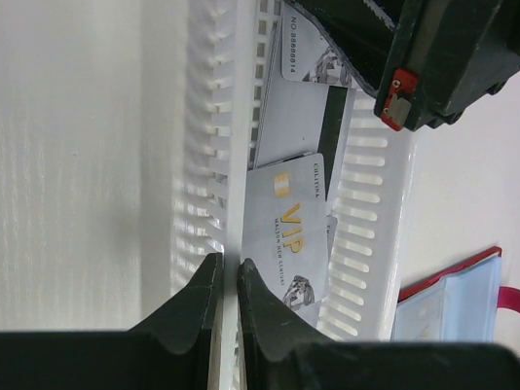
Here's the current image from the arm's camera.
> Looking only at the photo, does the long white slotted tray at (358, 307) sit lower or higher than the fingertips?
In the photo, the long white slotted tray at (358, 307) appears lower than the fingertips.
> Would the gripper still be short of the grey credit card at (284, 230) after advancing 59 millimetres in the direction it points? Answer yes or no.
no
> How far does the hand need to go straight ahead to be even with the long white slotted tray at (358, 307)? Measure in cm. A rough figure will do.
The long white slotted tray at (358, 307) is 2 centimetres ahead.
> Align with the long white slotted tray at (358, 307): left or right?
My answer: right.
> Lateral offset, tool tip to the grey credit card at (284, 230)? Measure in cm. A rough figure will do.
About 3 centimetres to the right.
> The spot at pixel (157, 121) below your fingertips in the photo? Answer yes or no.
No.
